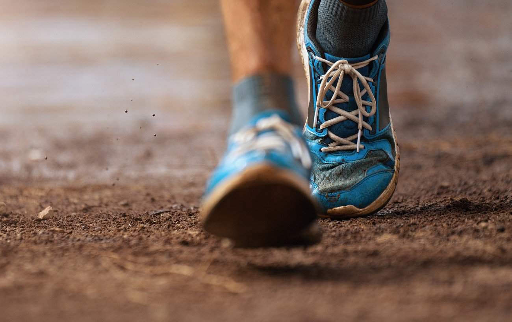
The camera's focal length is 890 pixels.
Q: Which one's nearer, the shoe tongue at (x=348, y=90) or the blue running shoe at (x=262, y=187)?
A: blue running shoe
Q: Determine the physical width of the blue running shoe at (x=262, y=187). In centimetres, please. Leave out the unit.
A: 9.4
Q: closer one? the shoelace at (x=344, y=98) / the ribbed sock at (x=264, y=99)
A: ribbed sock
